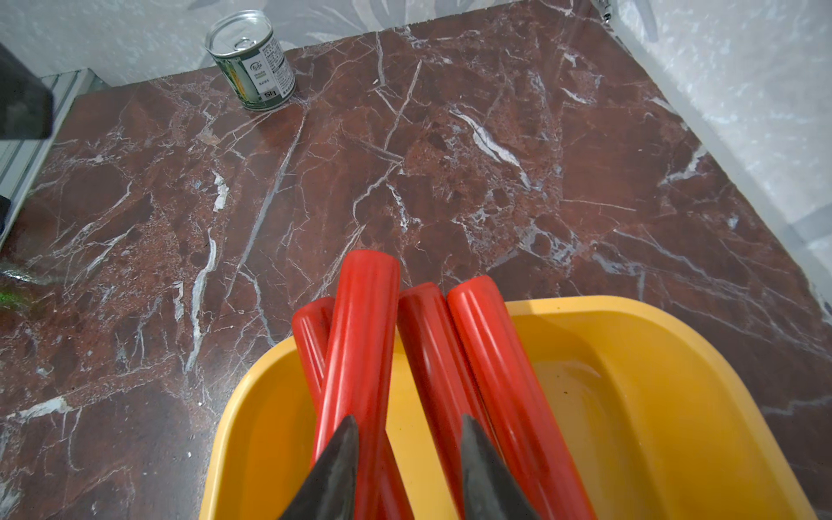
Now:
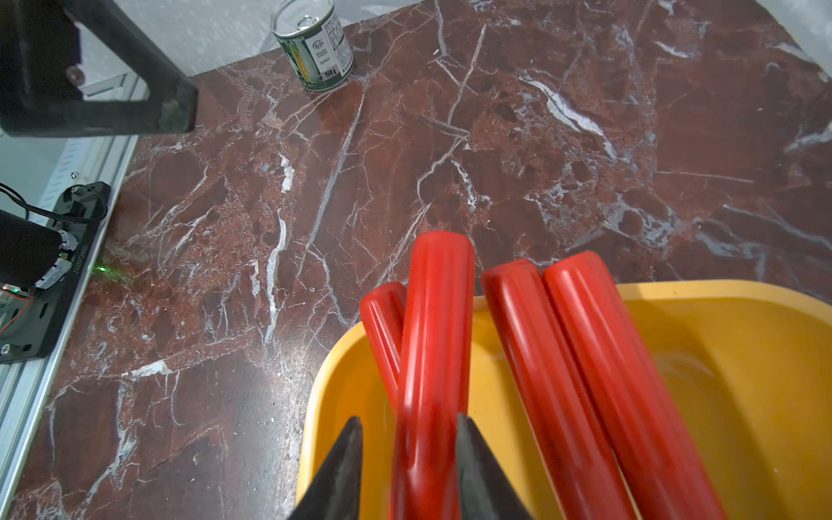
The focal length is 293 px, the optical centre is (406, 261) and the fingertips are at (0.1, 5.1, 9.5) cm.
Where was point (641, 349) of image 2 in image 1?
[524, 363]
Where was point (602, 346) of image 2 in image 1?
[491, 361]
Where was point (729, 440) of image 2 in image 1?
[616, 438]
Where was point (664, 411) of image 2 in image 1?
[541, 416]
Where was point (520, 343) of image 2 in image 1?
[424, 360]
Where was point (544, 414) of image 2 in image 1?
[441, 427]
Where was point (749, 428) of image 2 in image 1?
[630, 426]
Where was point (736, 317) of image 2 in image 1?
[609, 327]
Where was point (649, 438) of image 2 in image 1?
[529, 445]
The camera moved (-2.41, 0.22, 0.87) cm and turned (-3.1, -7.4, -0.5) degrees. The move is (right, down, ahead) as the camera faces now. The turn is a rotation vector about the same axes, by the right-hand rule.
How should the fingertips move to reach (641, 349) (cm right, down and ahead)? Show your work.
Same point in image 1: (524, 363)
Lens distortion: small
Corrected for the turn = (524, 363) rotated by (3.1, 7.4, 0.5) degrees = (567, 353)
Shift in x = 567 - 641 = -74 px
Pixels from centre = 567 - 406 = 161 px
Depth = (focal length * move right - pixels from centre * move ahead) / shift = (293 * (-2.41) - 161 * 0.87) / (-74) = (-706.13 - 140.07) / (-74) = -846.2 / (-74) = 11.4 cm
Right of the camera: about 9.2 cm
Down from the camera: about 3.2 cm
Offset = (right, down, depth) - fingertips = (9.2, 3.2, 11.4) - (0.1, 5.1, 9.5) = (9.1, -1.9, 1.9) cm
Would the fingertips close on that exact spot? no
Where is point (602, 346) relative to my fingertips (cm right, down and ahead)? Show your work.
Same point in image 1: (491, 361)
Lens distortion: small
Corrected for the turn = (491, 361) rotated by (3.1, 7.4, 0.5) degrees = (531, 349)
Shift in x = 531 - 602 = -71 px
Pixels from centre = 531 - 406 = 125 px
Depth = (focal length * move right - pixels from centre * move ahead) / shift = (293 * (-2.41) - 125 * 0.87) / (-71) = (-706.13 - 108.75) / (-71) = -814.88 / (-71) = 11.5 cm
Right of the camera: about 7.7 cm
Down from the camera: about 3.1 cm
Offset = (right, down, depth) - fingertips = (7.7, 3.1, 11.5) - (0.1, 5.1, 9.5) = (7.6, -2.0, 2.0) cm
Would the fingertips close on that exact spot? no
